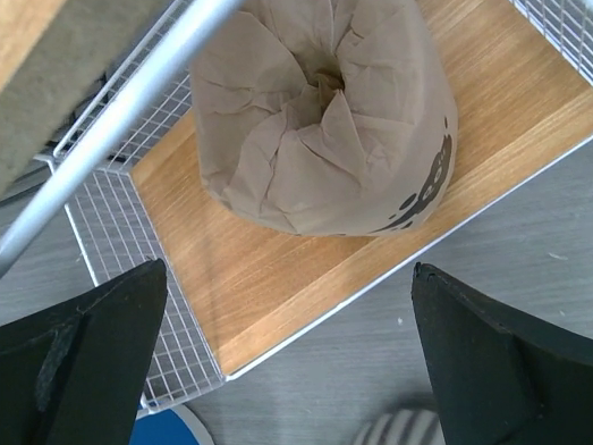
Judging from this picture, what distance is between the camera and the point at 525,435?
0.08m

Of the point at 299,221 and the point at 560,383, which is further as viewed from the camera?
the point at 299,221

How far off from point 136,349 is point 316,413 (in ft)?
0.68

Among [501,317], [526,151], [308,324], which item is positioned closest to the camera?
[501,317]

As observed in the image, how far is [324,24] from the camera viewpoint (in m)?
0.17

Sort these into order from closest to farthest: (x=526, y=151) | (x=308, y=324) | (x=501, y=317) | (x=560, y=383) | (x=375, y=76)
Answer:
(x=560, y=383), (x=501, y=317), (x=375, y=76), (x=526, y=151), (x=308, y=324)

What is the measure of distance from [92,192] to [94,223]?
0.103 ft

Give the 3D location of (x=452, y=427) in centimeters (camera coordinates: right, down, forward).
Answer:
(3.9, 5.1, 11.0)

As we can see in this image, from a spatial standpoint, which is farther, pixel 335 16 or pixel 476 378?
pixel 335 16

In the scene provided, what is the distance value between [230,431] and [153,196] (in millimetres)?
194

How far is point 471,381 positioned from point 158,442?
0.27m

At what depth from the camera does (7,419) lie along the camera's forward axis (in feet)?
0.23

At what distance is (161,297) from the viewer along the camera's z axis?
14.6 cm

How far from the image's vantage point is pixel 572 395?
0.06 m

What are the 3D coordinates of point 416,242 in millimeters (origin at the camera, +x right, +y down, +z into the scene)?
(72, 12, 267)

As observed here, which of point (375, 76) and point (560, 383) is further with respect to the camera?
point (375, 76)

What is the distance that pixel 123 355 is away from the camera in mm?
113

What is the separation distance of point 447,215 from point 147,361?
0.19 metres

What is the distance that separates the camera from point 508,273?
0.814 ft

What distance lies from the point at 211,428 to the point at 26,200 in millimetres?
312

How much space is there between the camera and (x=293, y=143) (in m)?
0.17

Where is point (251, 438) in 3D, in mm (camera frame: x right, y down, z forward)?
(-33, 157, 323)

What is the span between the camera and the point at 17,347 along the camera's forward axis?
73 mm
